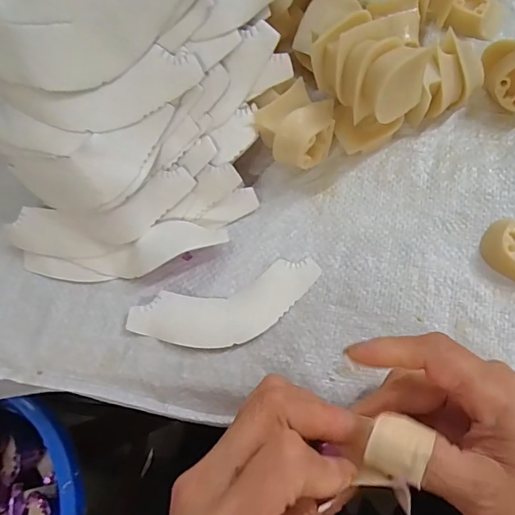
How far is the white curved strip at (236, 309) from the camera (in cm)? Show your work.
Edges: (125, 328), (320, 275)
Physical span ≈ 12.3 cm
Span in the image = √((320 − 125)² + (328 − 275)²) = 202 px
Focal length ≈ 440 px
Distance from the camera = focal length × physical span ÷ span in the image = 440 × 12.3 ÷ 202 = 26.8 cm
